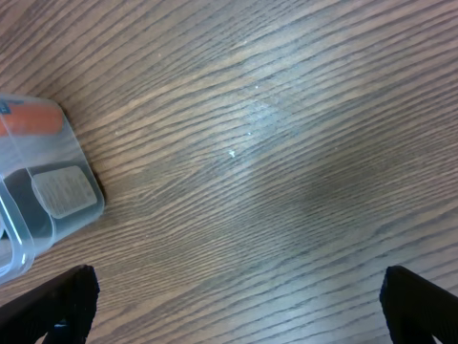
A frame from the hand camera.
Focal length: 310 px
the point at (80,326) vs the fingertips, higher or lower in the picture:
lower
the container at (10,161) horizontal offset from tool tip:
left: 143 mm
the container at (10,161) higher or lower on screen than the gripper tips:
higher
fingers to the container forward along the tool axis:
106 mm
